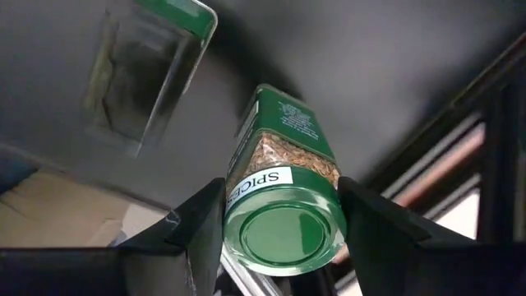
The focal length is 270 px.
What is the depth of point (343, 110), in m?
0.20
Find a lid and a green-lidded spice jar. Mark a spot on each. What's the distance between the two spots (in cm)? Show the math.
Lid: pixel (284, 233), depth ≈ 9.2 cm
Green-lidded spice jar: pixel (283, 181), depth ≈ 8.7 cm
Gap across the image ≈ 1.9 cm
Depth gap = 9.2 - 8.7 = 0.5 cm
Total distance = √(gap across the image² + depth gap²) = √(1.9² + 0.5²) = 2.0 cm
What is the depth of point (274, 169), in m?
0.09
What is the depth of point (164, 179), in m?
0.23
